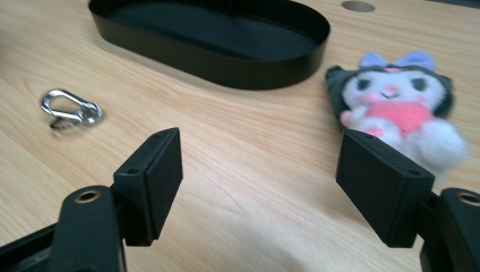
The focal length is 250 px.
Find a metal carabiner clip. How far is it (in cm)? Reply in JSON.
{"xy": [87, 116], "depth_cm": 19.1}
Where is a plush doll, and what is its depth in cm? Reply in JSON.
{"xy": [392, 98], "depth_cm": 14.8}
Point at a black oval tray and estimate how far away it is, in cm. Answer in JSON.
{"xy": [247, 43], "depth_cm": 28.1}
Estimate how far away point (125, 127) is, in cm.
19.1
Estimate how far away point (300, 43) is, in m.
0.28
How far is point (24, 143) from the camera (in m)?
0.18
